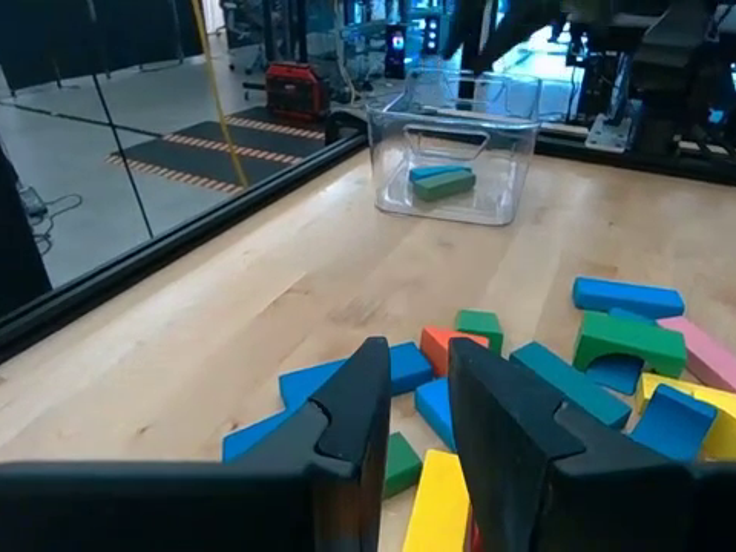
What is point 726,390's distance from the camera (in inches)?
11.62

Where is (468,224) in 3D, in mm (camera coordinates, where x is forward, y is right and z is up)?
(503, 101, 52)

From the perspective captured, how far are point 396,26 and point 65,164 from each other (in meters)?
2.832

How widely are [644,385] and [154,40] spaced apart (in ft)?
19.143

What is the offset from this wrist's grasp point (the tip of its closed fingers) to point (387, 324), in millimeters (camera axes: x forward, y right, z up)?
(250, 4, -15)

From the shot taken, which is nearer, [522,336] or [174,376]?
[174,376]

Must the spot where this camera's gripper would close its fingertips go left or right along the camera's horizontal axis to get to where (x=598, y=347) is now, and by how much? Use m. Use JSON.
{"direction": "right", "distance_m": 0.133}

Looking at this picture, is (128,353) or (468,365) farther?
(128,353)

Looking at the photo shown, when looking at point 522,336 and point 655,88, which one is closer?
point 522,336

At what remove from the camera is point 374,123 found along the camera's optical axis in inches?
18.84

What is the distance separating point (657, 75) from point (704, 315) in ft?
1.170

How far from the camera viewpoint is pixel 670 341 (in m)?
0.304

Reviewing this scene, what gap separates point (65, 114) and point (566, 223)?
14.225ft

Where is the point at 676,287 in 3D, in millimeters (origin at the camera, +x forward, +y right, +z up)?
(410, 256, -10)

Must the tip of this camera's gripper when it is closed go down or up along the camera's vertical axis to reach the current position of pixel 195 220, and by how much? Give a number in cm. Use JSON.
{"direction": "up", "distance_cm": 7.2}

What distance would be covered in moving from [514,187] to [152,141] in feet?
11.109

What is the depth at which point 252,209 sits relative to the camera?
1.686 ft

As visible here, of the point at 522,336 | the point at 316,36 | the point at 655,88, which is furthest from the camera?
the point at 316,36

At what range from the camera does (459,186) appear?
48.5 centimetres

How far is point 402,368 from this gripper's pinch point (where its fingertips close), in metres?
0.196

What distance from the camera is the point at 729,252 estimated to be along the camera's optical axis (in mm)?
463

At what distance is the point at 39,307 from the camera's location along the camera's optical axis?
0.342 m

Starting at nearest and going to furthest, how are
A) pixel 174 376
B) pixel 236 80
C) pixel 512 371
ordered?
pixel 512 371 < pixel 174 376 < pixel 236 80

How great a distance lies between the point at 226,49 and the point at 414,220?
492.2 centimetres

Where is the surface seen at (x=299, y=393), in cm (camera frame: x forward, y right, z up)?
(27.7, -3.8, -6.6)

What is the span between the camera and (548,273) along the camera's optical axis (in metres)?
0.425

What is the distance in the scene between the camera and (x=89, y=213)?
2.421 m
